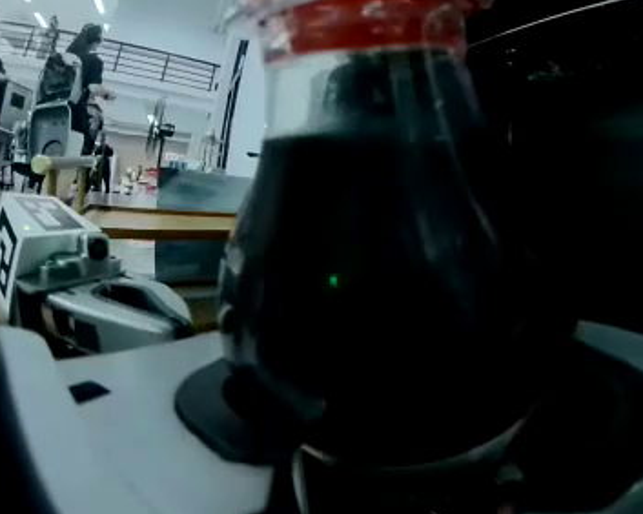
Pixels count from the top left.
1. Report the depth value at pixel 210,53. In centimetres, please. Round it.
roughly 569 cm
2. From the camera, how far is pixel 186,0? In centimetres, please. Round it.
roughly 454 cm
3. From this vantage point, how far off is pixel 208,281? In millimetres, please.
roughly 944 mm
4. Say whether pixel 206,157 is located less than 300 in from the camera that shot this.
yes
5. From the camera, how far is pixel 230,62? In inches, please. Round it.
roughly 222 in
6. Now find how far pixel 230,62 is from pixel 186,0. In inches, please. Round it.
roughly 70 in
